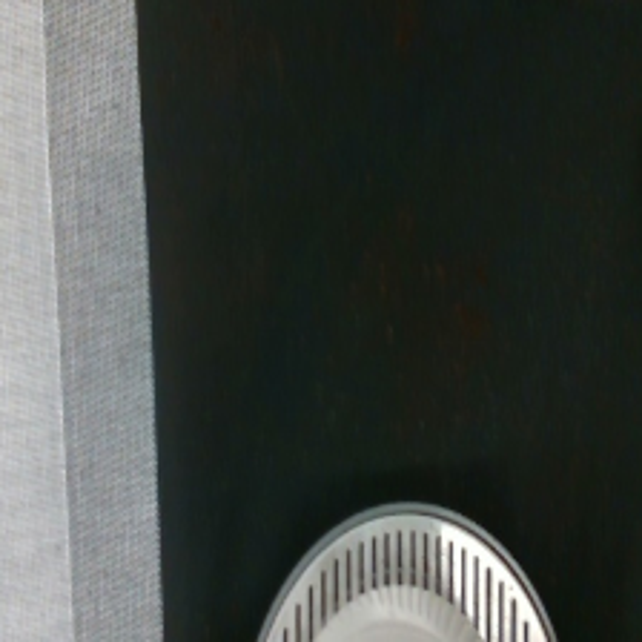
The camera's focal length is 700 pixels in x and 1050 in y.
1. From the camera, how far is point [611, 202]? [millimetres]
340
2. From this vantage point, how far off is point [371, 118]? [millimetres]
333
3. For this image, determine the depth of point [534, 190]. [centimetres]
34
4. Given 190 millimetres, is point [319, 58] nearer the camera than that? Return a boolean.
false
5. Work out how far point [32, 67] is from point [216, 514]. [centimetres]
16
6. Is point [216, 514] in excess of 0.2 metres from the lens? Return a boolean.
true
